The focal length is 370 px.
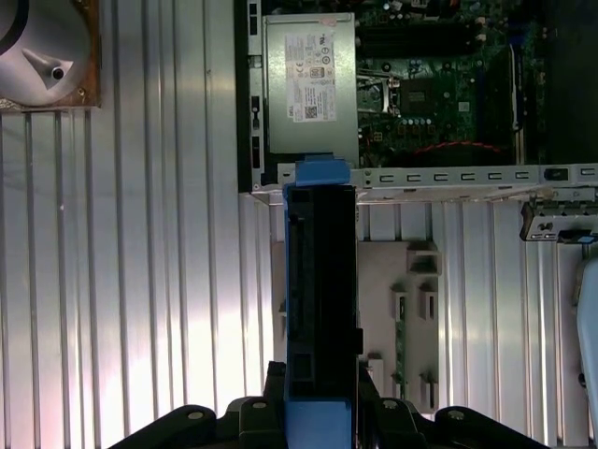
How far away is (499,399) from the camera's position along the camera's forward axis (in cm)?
47.1

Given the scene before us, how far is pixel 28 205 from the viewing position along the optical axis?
0.475m

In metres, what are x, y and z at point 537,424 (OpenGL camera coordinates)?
(0.307, -0.251, -0.470)

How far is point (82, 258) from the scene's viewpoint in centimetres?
47.5

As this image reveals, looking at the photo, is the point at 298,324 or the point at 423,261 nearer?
the point at 298,324

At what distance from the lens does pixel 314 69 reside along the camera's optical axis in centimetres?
31.4

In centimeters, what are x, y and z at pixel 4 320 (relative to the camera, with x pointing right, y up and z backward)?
(-38.5, -11.9, -47.6)

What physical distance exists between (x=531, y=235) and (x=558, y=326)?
206mm

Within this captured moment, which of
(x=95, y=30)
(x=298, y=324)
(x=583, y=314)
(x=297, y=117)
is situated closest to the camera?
(x=298, y=324)

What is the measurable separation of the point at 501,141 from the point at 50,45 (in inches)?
20.27

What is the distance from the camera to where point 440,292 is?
0.470 meters

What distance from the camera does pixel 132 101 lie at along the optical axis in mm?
473

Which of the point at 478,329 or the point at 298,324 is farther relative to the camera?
the point at 478,329

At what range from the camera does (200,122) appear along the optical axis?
1.548 feet

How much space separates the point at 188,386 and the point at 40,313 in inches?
8.45

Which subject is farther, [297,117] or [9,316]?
[9,316]

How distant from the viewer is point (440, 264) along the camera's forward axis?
0.429 meters

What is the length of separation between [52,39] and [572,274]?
27.05 inches

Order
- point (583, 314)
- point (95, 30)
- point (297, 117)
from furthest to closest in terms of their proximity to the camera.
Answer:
point (95, 30) → point (583, 314) → point (297, 117)

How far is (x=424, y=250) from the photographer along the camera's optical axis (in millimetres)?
432

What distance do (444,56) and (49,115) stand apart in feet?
1.668

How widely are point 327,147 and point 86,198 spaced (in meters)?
0.342

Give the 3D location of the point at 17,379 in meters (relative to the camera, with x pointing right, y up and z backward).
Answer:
(-0.369, -0.197, -0.478)
